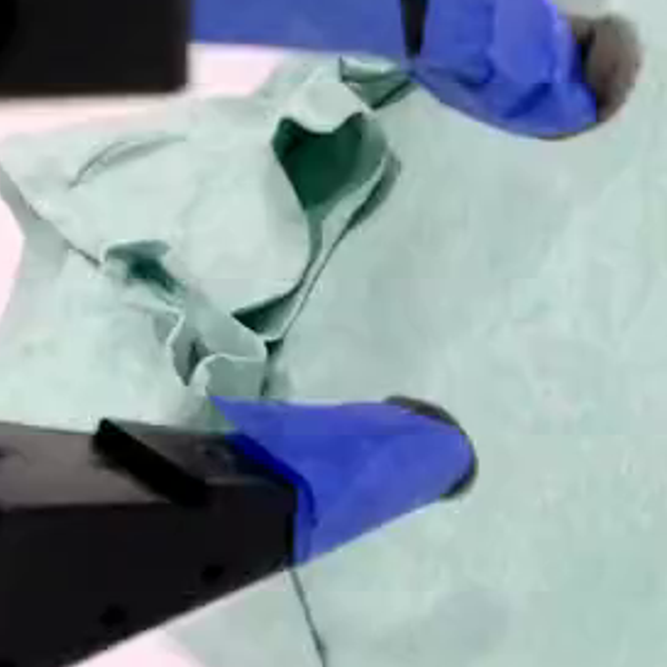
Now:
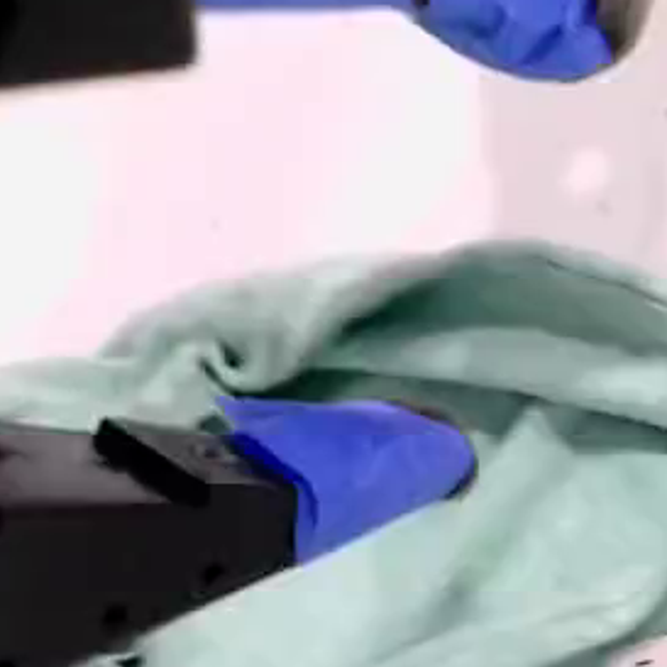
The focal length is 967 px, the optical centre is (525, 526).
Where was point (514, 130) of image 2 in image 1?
out of view
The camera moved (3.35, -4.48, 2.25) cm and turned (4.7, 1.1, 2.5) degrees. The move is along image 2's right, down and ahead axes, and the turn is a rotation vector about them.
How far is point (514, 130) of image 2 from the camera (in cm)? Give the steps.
In image 1: out of view, so can't triangulate
Depth by eye ≈ 17.9 cm
